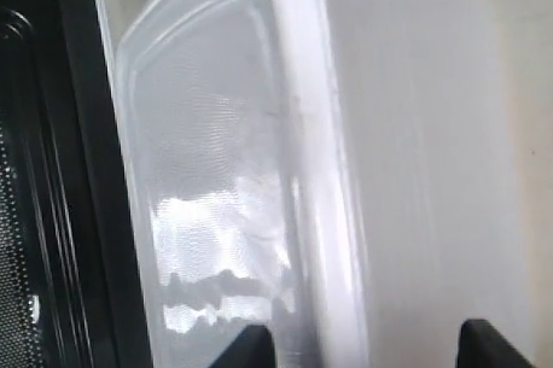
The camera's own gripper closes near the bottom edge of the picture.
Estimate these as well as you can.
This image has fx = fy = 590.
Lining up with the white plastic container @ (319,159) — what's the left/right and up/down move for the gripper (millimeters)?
left: 8 millimeters, then up: 39 millimeters
